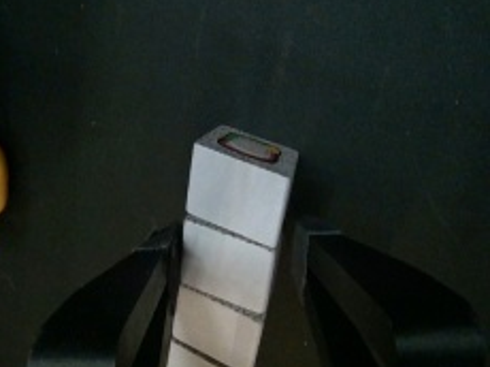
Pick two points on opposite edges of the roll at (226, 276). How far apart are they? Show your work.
Actual size: about 3.4 cm
Endpoints: (183, 268), (270, 284)
Size in pixels = sqrt((270 - 183)^2 + (284 - 268)^2) = 88 px
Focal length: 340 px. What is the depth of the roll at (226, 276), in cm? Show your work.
Distance from the camera = focal length * actual size / size in pixels = 340 * 3.4 / 88 = 13.1 cm
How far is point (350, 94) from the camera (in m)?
0.134
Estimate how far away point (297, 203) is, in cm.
14.9
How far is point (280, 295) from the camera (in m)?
0.160
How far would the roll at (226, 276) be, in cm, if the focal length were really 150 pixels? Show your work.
Distance from the camera = focal length * actual size / size in pixels = 150 * 3.4 / 88 = 5.8 cm
